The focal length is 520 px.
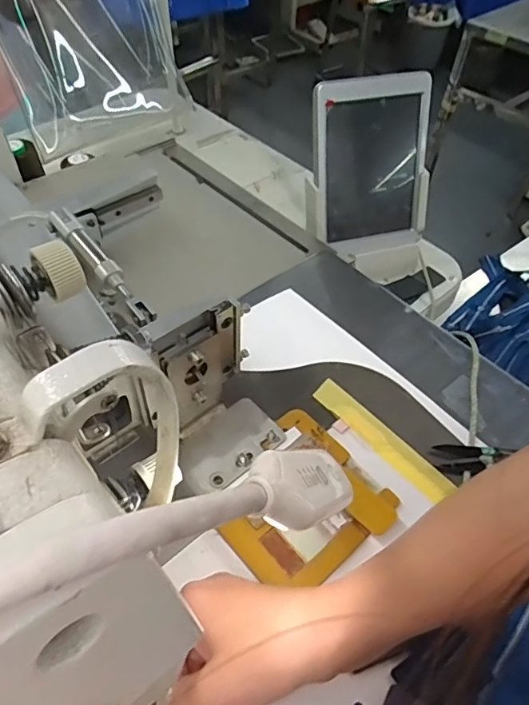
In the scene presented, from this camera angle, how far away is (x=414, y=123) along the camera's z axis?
621 mm

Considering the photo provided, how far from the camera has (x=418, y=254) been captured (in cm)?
70.9

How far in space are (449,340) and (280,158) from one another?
552 millimetres

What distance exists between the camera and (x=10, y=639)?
0.291 feet

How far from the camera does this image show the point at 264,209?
620 mm

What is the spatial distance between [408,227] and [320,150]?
0.168 meters

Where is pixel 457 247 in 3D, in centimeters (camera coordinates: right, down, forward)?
(74.4, -40.5, 198.8)

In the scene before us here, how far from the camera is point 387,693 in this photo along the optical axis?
0.304 meters

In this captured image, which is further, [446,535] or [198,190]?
[198,190]

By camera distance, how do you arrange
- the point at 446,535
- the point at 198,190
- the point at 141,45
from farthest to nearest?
the point at 141,45, the point at 198,190, the point at 446,535

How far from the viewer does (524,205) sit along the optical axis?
200.9cm

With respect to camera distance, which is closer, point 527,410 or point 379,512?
point 379,512

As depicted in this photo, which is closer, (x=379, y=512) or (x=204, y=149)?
(x=379, y=512)

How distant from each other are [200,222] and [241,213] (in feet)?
0.163

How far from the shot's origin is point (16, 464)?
11.3 cm

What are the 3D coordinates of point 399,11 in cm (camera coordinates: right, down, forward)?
(63.8, -161.5, 244.2)

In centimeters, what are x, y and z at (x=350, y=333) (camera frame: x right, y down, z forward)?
(8.2, -1.8, 48.9)

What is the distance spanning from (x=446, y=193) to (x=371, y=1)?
1.136 meters

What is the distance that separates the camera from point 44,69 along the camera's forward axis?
73.3 centimetres

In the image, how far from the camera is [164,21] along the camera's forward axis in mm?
811

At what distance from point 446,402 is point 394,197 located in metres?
0.335

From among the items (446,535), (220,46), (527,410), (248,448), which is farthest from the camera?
(220,46)

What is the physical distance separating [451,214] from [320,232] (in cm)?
145.8
